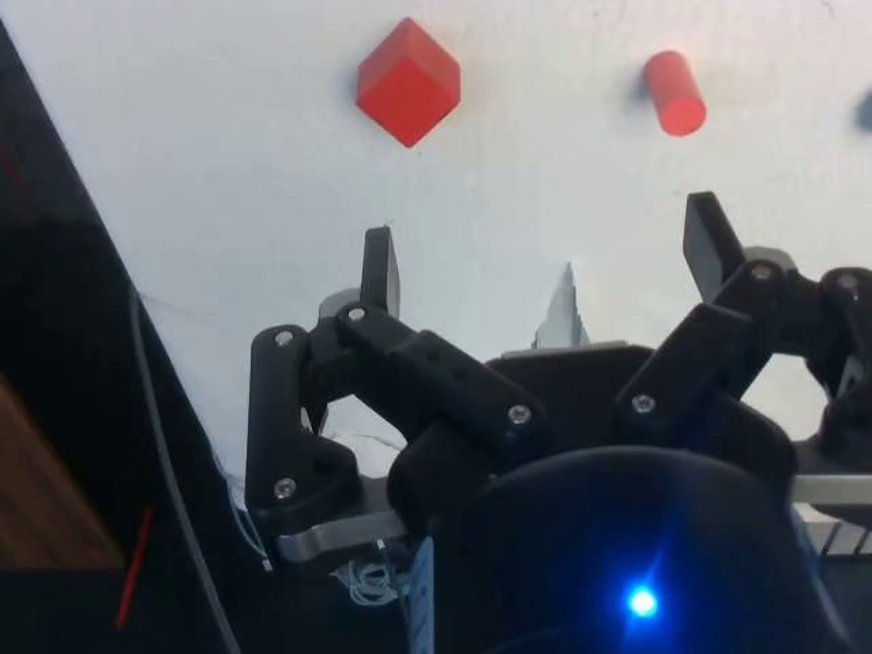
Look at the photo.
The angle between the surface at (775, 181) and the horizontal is 0 deg.
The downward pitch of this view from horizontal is 44 deg.
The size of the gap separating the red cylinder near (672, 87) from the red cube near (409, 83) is 4.8 inches.
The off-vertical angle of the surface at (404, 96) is 88 deg.
